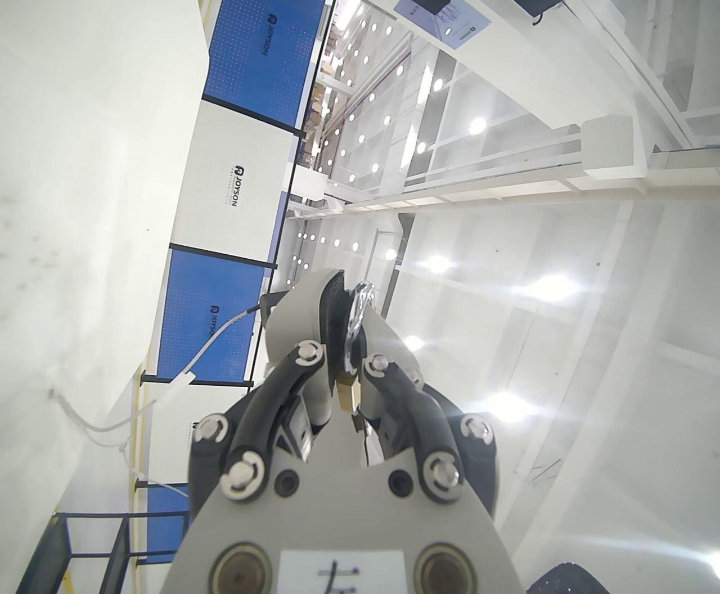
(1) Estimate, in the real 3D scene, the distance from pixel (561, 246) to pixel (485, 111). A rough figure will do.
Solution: 16ft.
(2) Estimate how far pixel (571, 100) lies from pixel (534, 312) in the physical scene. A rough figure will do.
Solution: 15ft.
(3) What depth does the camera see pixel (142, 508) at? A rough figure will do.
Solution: 10ft.
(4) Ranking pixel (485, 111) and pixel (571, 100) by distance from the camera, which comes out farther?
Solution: Pixel (485, 111).
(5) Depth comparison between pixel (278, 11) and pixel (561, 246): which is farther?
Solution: Pixel (561, 246).
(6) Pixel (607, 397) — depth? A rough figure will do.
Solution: 16ft.
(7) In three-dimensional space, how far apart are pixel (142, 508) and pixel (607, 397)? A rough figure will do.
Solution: 26ft.
